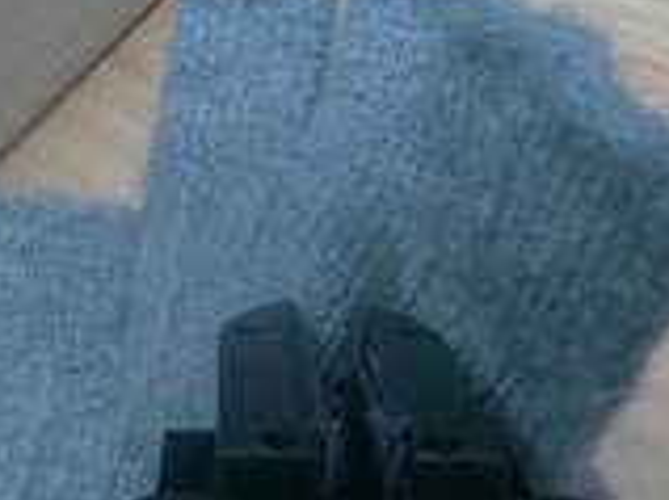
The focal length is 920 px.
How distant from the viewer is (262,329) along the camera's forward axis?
98 millimetres

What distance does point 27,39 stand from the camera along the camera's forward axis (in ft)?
0.857

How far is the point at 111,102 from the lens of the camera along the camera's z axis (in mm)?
290

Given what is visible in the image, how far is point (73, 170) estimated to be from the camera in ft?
0.897

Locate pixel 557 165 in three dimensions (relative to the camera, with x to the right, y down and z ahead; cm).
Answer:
(2.7, -1.0, 12.0)

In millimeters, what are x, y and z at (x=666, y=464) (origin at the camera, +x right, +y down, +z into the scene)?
(76, 50, 217)

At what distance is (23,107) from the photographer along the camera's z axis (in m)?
0.273

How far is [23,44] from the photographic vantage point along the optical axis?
0.857ft

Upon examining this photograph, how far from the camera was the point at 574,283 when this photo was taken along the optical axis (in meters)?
0.114

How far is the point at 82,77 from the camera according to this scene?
29.7 cm

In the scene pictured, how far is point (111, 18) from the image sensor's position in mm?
294

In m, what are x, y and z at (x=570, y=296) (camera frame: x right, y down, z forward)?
(0.028, 0.006, 0.114)
